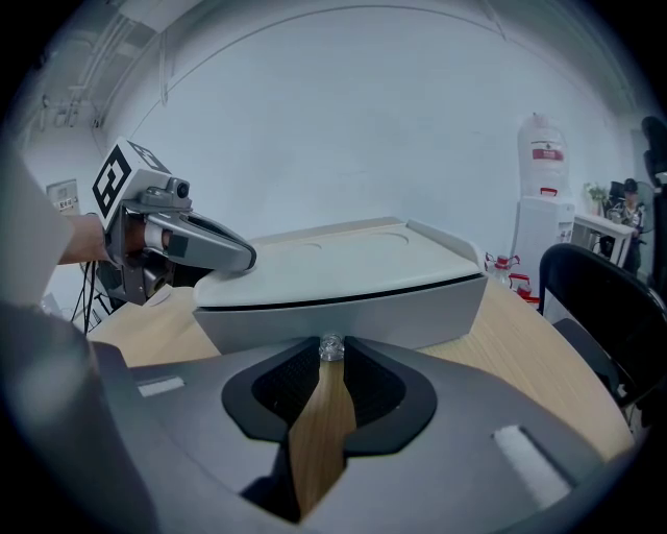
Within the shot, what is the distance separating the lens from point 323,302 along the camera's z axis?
11.7 centimetres

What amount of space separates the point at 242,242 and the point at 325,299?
0.104 meters

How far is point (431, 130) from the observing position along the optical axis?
1.811 feet

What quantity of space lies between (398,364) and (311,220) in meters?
0.772

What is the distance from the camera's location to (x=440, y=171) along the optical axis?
62.6cm

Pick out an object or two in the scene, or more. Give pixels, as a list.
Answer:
- small clear knob (329, 345)

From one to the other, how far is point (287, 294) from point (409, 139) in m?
0.855

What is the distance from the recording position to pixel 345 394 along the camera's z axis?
9.6cm

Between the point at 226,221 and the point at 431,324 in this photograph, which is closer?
the point at 431,324

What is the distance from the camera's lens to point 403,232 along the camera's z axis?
193mm

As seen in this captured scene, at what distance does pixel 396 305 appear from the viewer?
0.377 feet

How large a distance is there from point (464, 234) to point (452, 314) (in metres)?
0.902

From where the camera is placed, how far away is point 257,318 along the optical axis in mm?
119

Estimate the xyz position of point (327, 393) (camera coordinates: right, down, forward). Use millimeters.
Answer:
(-6, 100, 99)

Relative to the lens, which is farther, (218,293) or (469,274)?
(218,293)

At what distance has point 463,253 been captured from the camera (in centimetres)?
10.5

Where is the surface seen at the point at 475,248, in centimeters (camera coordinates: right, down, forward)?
(10.6, -1.0, 9.5)

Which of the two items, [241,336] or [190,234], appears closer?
[190,234]
